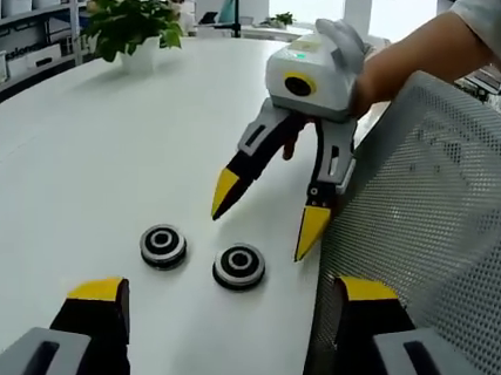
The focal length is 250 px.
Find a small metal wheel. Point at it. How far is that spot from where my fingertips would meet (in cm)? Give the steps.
Where the fingertips would meet: pixel (250, 284), depth ~ 11.6 cm
Small metal wheel: pixel (241, 264), depth ~ 19.3 cm
Ahead = object depth - fingertip depth = 19.3 - 11.6 = 7.7 cm
Right of the fingertips ~ -0.5 cm
Down from the fingertips ~ 2.0 cm
Total distance = sqrt(ahead**2 + right**2 + down**2) = sqrt(7.7**2 + (-0.5)**2 + 2.0**2) = 8.0 cm
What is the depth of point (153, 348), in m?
0.141
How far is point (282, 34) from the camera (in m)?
2.690
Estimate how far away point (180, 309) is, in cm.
17.2
